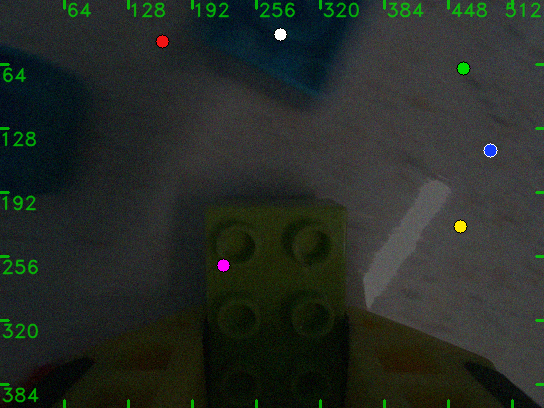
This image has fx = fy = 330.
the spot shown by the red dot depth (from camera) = 92 mm.
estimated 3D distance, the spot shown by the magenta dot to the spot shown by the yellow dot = 73 mm.
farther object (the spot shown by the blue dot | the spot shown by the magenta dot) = The spot shown by the blue dot.
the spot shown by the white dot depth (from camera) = 85 mm.
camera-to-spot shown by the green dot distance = 96 mm.
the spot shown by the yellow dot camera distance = 101 mm.
